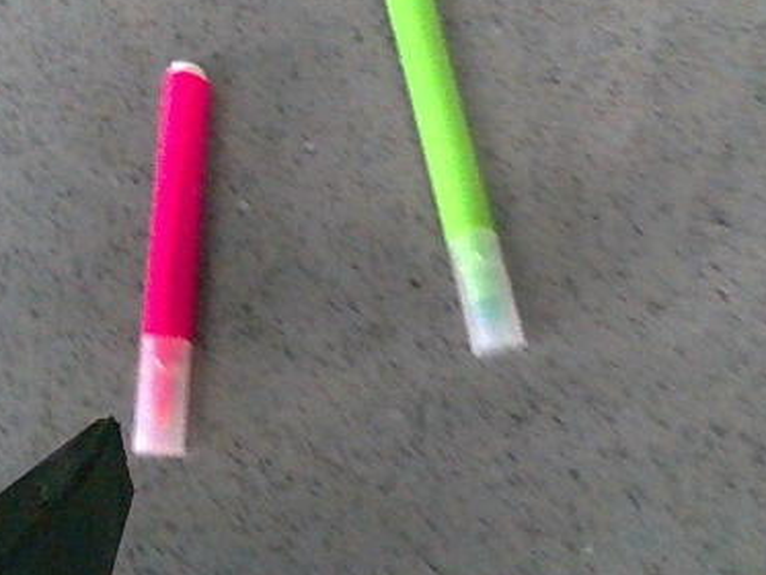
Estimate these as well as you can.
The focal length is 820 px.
### Is the green marker @ (491, 319) less than 10 in away from the gripper tips or not?
A: No
B: Yes
B

### How far must the arm move sideways so the gripper is aligned with the pink pen @ (185, 89)?
A: right by 3 in
B: left by 3 in
B

